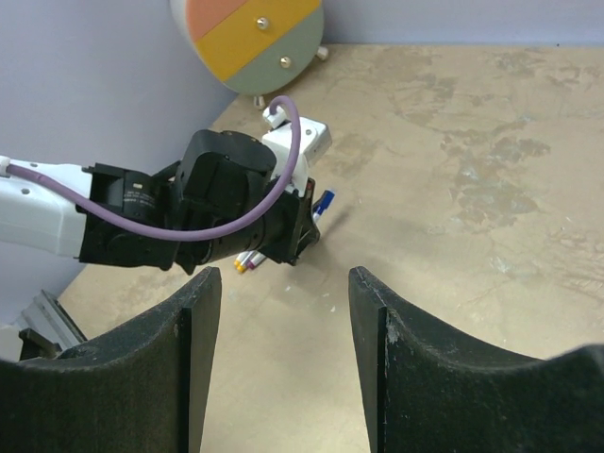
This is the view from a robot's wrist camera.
Query: what is distance of the spot at pixel (361, 289) to the camera
Use m.
Result: 0.122m
Query: In this picture, how far from the camera is the spot at pixel (178, 408), in m?
Result: 0.090m
Query: Are the camera and the spot at pixel (98, 251) more than 0.5m apart? (yes/no)
Result: no
Query: How far is the spot at pixel (361, 289) located from the spot at pixel (476, 171), in m?
Result: 0.435m
Query: So how far is the spot at pixel (98, 251) from the spot at pixel (581, 265), in m?
Result: 0.433m
Query: I want to know how far the spot at pixel (186, 264) is from the camera. Use m.
Result: 0.368m
Query: Tell me the distance from the camera to the spot at pixel (427, 197). Use m.
Result: 0.508m
